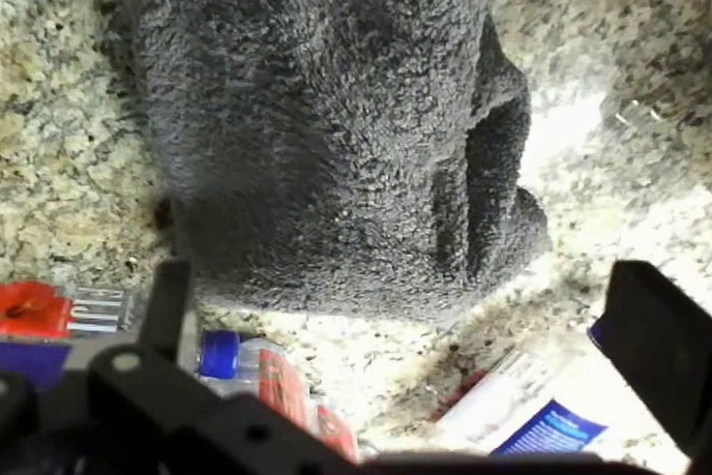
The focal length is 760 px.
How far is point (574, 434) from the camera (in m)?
0.543
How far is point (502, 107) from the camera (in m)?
0.356
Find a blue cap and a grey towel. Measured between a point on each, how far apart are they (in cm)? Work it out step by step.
Blue cap: pixel (218, 347), depth ≈ 47.5 cm
Grey towel: pixel (337, 93), depth ≈ 31.6 cm
Gap across the image ≈ 14.6 cm
Depth gap = 47.5 − 31.6 = 15.9 cm
Total distance = √(gap across the image² + depth gap²) = √(14.6² + 15.9²) = 21.6 cm
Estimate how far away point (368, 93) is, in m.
0.315
